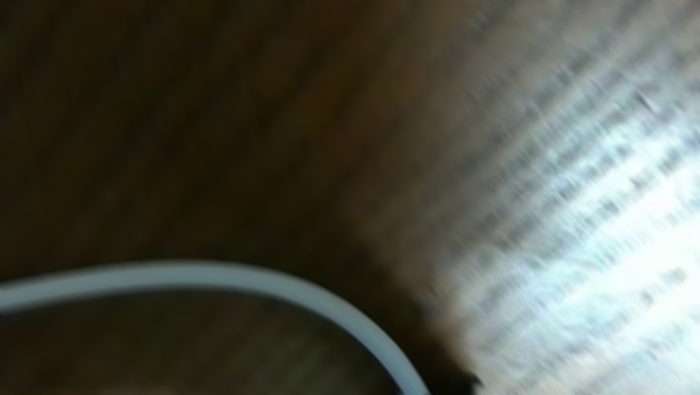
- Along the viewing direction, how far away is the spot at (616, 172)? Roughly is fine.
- 3 inches
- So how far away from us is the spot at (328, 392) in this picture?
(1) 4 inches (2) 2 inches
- 1
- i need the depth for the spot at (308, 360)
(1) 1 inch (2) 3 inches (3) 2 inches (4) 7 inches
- 2
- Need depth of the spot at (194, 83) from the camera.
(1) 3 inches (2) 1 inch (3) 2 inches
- 1
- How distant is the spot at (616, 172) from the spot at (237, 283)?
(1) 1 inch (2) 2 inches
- 2
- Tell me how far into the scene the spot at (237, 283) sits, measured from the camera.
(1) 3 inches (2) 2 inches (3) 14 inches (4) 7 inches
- 1
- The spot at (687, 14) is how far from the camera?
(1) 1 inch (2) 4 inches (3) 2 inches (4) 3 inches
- 4
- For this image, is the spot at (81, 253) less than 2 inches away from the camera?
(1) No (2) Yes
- 1
